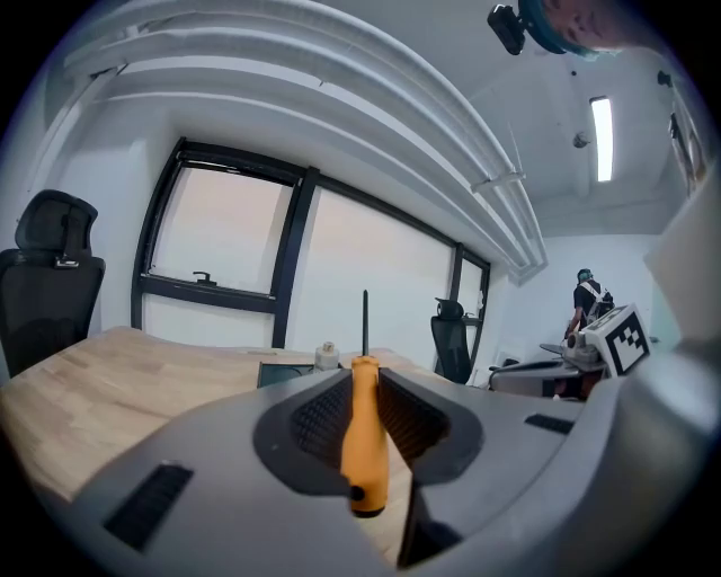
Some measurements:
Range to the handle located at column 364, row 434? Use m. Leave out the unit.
0.09
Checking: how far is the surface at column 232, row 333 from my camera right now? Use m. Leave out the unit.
0.83
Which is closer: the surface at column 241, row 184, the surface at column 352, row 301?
surface at column 241, row 184
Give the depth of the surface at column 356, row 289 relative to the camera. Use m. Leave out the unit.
1.22
